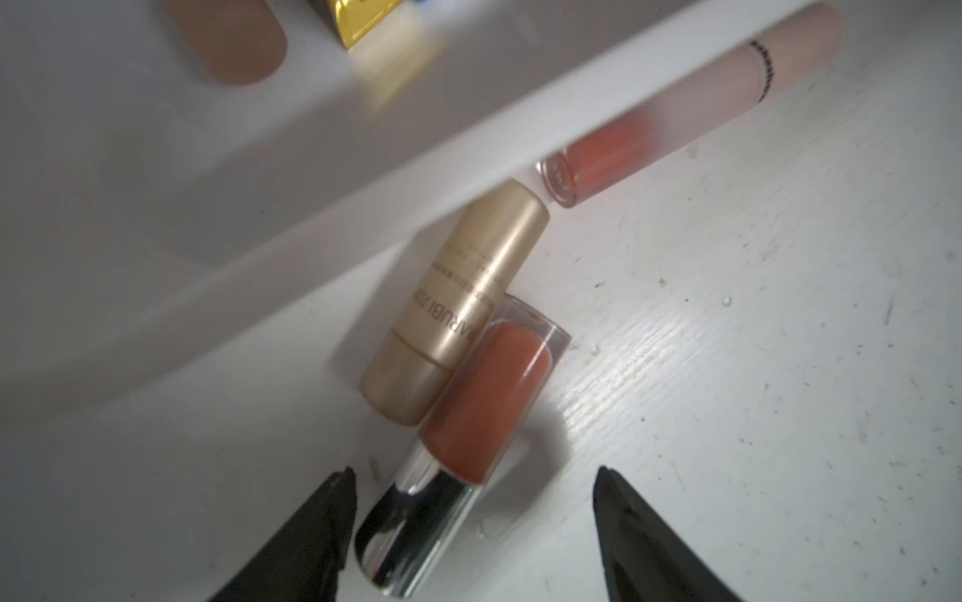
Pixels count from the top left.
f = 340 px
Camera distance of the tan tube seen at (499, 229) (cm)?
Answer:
8.8cm.
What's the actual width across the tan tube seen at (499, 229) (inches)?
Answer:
0.8in.
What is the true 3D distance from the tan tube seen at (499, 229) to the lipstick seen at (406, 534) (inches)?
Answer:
3.0in.
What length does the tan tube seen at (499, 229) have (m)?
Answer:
0.065m.
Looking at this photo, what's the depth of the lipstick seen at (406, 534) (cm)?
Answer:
8.6cm.
